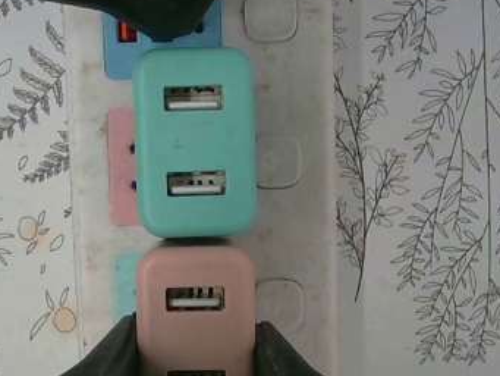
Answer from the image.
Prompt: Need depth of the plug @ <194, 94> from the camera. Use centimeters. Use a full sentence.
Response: Measured from the camera, the plug @ <194, 94> is 12.3 centimeters away.

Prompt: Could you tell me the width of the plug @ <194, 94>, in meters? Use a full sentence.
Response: The plug @ <194, 94> is roughly 0.025 meters across.

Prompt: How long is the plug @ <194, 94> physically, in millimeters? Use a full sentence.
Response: The actual length of the plug @ <194, 94> is close to 39 millimeters.

